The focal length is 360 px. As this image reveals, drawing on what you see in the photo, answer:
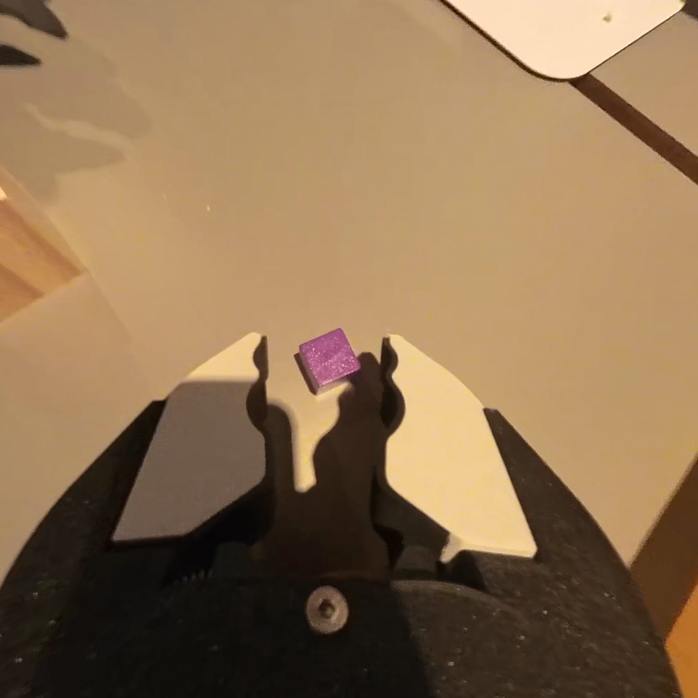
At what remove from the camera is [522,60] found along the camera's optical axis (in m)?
0.248

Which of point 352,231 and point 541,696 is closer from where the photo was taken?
point 541,696

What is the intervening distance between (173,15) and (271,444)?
279 millimetres

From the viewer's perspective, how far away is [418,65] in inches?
9.45

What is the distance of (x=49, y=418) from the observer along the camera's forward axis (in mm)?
143

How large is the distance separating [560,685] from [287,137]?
24.0 centimetres

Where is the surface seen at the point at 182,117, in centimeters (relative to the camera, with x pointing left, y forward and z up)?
(9.7, 20.4, 13.4)

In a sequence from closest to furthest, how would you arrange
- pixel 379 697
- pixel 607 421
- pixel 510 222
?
pixel 379 697
pixel 607 421
pixel 510 222

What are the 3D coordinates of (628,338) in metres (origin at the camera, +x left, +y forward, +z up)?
(-0.142, 0.194, 0.005)

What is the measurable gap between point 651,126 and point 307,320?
10.22 inches

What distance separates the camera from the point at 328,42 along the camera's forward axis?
23.7cm

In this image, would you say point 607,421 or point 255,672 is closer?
point 255,672

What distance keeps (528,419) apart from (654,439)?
0.061m

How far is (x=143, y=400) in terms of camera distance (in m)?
0.151

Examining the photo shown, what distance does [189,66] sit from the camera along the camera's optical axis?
0.216 m

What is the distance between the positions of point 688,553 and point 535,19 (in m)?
0.332

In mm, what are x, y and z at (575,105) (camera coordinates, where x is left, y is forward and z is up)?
(-144, 245, 156)

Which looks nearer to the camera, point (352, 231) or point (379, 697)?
point (379, 697)

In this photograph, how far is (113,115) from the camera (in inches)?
7.79

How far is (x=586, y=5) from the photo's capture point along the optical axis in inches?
10.78

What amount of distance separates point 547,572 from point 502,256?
0.174 metres

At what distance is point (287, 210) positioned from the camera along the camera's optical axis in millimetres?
193

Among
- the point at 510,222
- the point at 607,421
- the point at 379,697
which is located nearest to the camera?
the point at 379,697
